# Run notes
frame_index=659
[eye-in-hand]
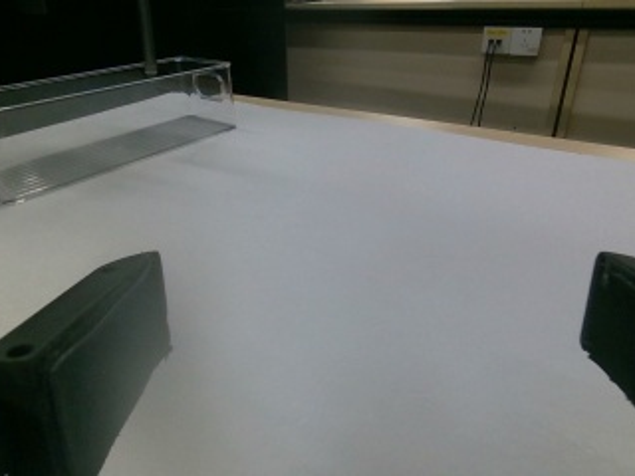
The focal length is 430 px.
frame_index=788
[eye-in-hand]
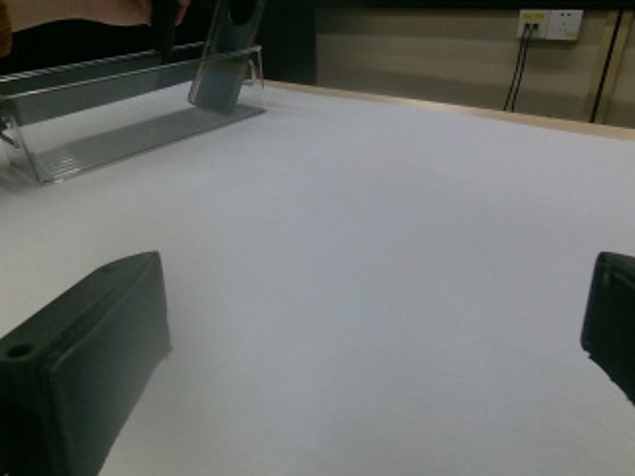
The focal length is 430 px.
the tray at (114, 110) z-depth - 15.2 in
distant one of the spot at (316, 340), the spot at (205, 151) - the spot at (205, 151)
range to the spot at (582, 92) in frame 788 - 52.2 in
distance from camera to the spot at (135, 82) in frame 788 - 15.4 in
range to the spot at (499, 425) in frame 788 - 6.0 in
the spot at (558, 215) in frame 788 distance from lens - 10.6 in
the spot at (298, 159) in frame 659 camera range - 16.3 in
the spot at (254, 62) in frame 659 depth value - 53.8 in
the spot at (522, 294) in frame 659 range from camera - 8.8 in
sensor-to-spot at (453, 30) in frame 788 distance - 56.6 in
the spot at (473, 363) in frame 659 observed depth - 7.3 in
